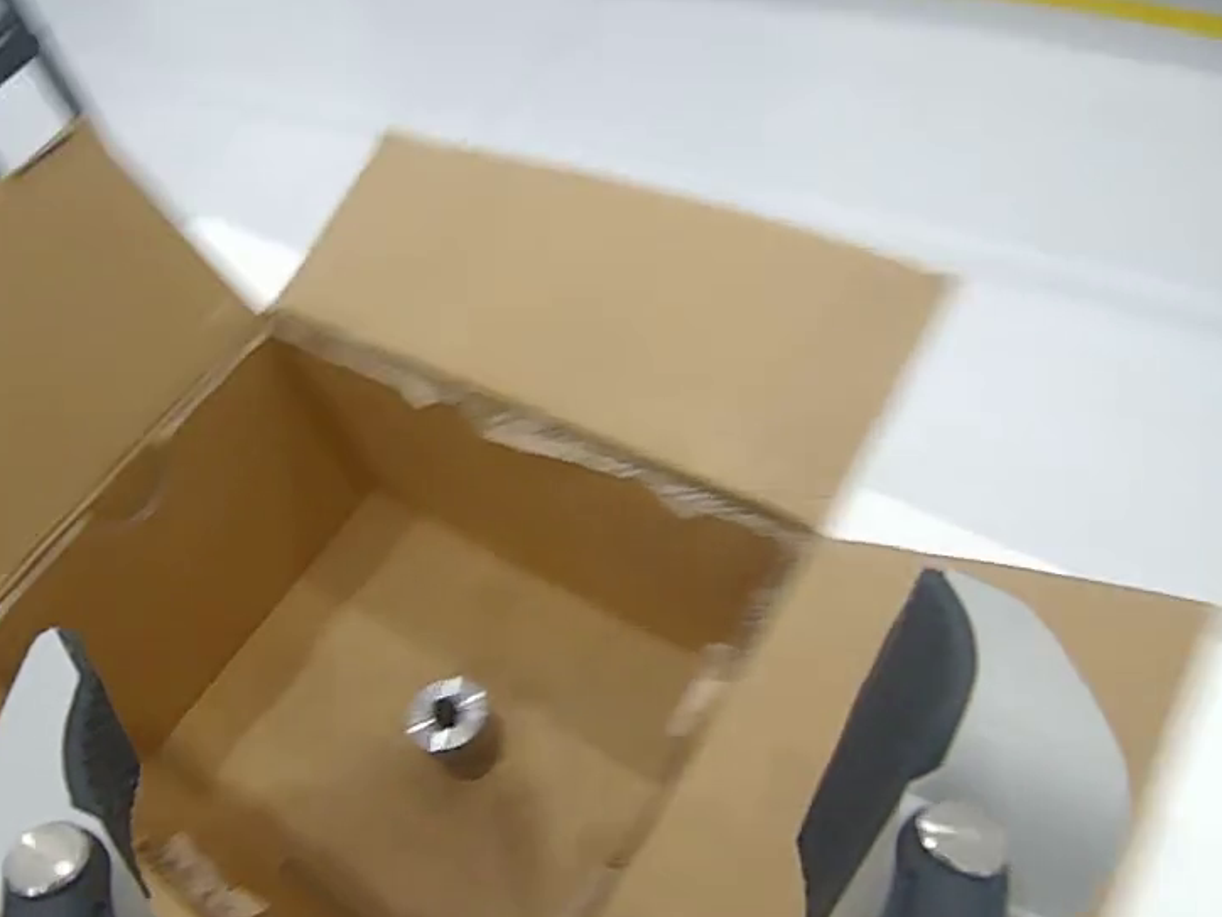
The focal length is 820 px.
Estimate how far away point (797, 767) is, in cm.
25.5
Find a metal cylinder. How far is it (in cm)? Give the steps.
Pixel: (454, 723)
Edges: (422, 689), (495, 762)
Size in pixels = sqrt((495 - 422)**2 + (762 - 689)**2) = 103 px
True size ~ 5.4 cm
Distance from the camera = focal length * true size / size in pixels = 820 * 5.4 / 103 = 43.0 cm
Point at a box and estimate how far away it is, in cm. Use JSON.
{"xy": [537, 433], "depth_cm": 35.6}
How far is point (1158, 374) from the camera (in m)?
1.216
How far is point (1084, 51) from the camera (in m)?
1.633
